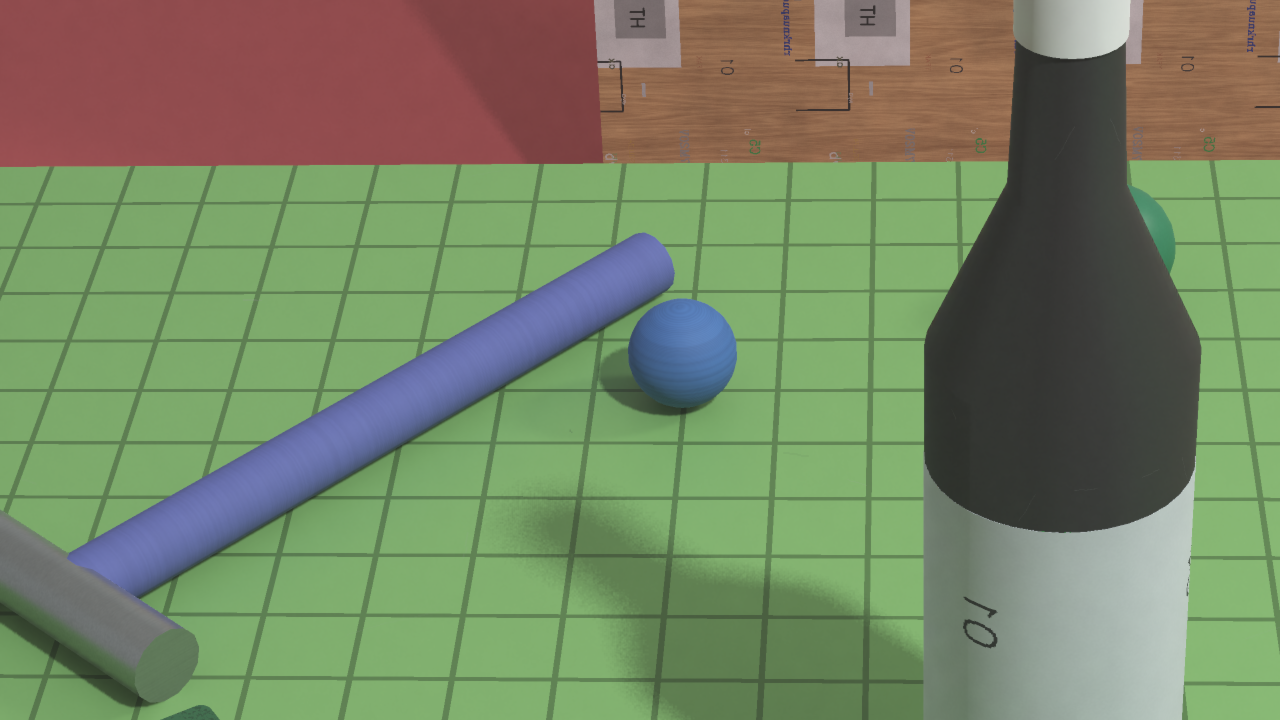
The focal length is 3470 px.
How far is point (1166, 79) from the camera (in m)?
2.560
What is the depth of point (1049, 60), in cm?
89.4
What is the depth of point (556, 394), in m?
1.282
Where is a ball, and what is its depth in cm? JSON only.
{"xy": [682, 353], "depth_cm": 124.5}
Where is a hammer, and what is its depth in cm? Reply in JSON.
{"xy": [295, 471], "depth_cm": 121.3}
